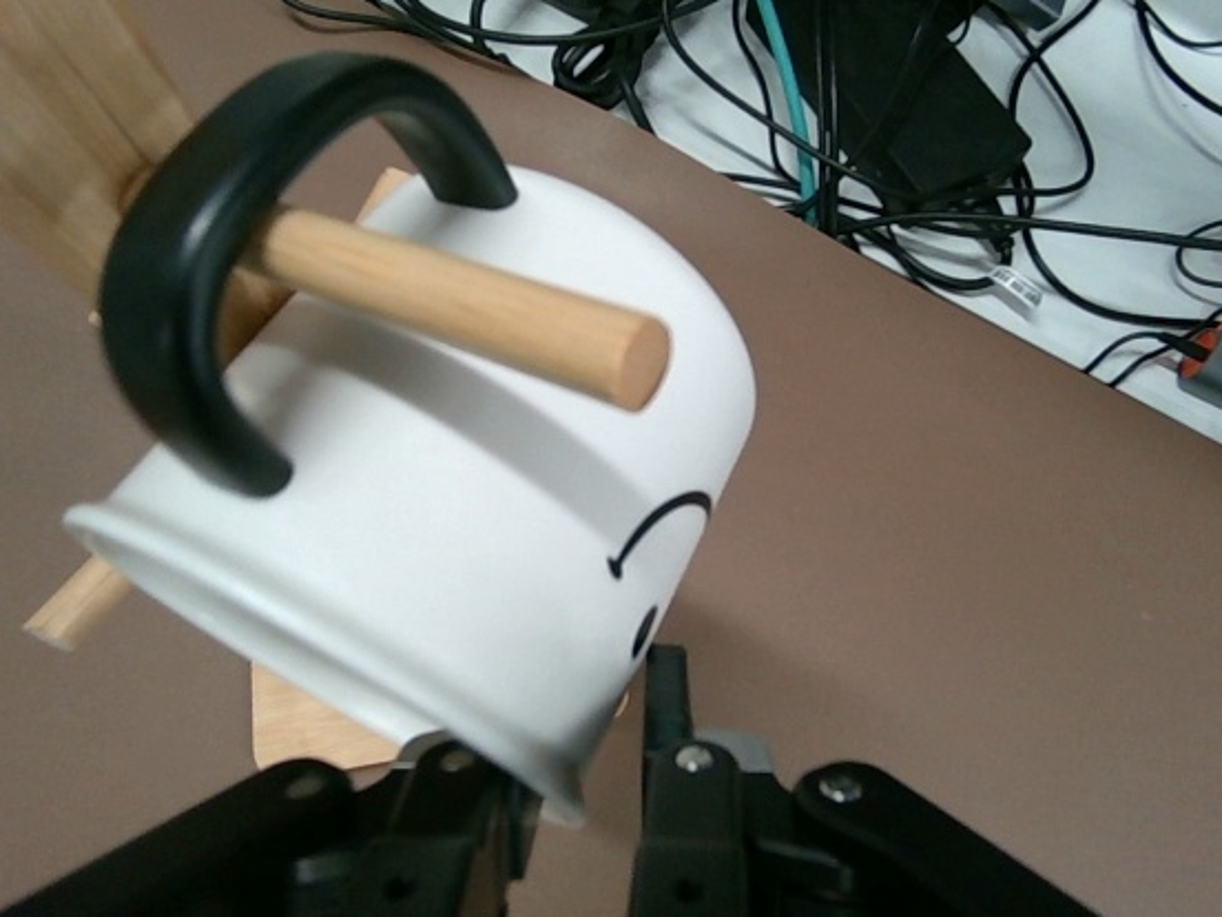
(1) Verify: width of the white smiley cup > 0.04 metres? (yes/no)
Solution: Yes.
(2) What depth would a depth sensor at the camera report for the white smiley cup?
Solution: Around 0.114 metres.
